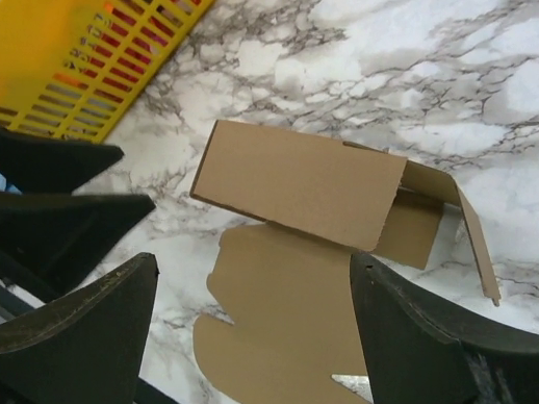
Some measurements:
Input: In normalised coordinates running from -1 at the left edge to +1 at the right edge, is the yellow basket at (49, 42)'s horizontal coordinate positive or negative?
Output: Negative.
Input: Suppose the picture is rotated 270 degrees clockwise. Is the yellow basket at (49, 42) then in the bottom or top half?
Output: Bottom.
